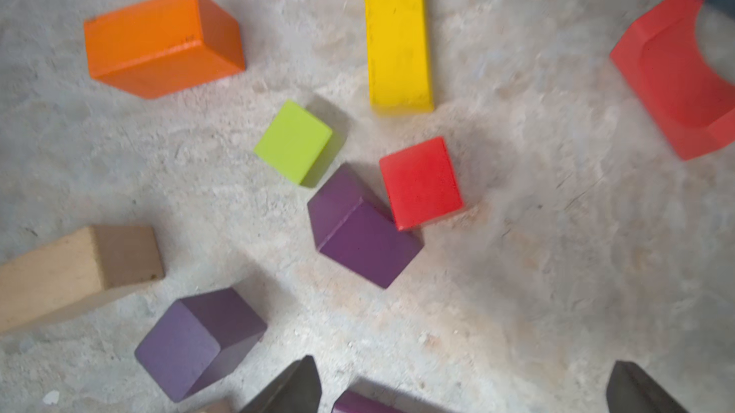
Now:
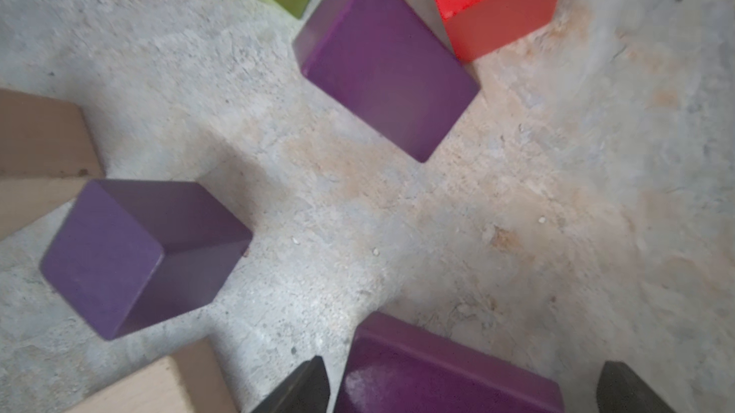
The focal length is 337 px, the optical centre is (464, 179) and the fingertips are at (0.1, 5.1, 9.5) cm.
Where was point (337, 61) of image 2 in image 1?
[339, 245]
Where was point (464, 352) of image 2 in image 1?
out of view
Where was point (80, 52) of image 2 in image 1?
[158, 189]
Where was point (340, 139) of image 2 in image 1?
[333, 268]
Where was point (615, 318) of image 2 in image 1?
[496, 398]
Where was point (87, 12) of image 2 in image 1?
[167, 163]
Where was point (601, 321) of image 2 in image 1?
[488, 399]
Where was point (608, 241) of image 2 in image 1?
[494, 348]
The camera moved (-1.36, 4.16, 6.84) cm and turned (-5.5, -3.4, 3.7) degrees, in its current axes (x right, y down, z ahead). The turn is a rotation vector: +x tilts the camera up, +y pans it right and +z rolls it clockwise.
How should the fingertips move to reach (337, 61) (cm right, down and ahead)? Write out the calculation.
Same point in image 1: (339, 245)
Lens distortion: small, but non-square pixels can throw off triangulation
Estimated depth ≈ 8.2 cm
Right of the camera ≈ -3.1 cm
Down from the camera ≈ -2.7 cm
Offset = (right, down, depth) - fingertips = (-3.1, -2.7, 8.2) - (0.1, 5.1, 9.5) = (-3.2, -7.8, -1.3) cm
If I closed now, would that point be between the fingertips? no
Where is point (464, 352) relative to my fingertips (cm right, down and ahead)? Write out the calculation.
Same point in image 1: out of view, so can't triangulate
Estimated depth ≈ 9.9 cm
Right of the camera ≈ 0.0 cm
Down from the camera ≈ 4.8 cm
Offset = (right, down, depth) - fingertips = (0.0, 4.8, 9.9) - (0.1, 5.1, 9.5) = (-0.1, -0.3, 0.4) cm
If I closed now, would that point be between the fingertips? maybe
